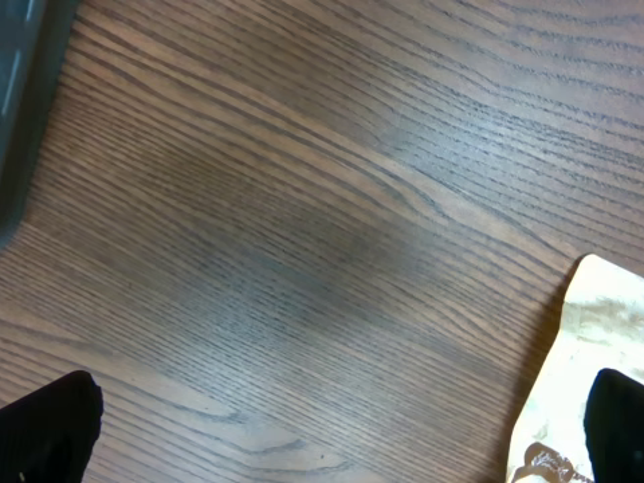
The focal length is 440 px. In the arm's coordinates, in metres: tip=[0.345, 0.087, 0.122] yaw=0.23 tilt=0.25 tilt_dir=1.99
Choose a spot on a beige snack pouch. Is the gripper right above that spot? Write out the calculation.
Beige snack pouch: at (639, 330)
Spot straight below the gripper: (340, 256)
Gap right in the picture ≈ 0.155 m
Gap up in the picture ≈ -0.036 m
Picture right, in the arm's axes = (cos(yaw), sin(yaw)) = (cos(0.23), sin(0.23)) = (0.974, 0.228)
Picture up, in the arm's axes = (-sin(yaw), cos(yaw)) = (-0.228, 0.974)
Move = gap right · picture right + gap up · picture up = 0.155 · (0.974, 0.228) + (-0.036) · (-0.228, 0.974) = (0.159, 0.000) m
New position = tip + move = (0.345, 0.087) + (0.159, 0.000) = (0.504, 0.087) m
Length of the move = √(0.159² + 0.000²) = 0.159 m
Lined up (within 0.02 m)? 0.159 ≥ 0.02, so no
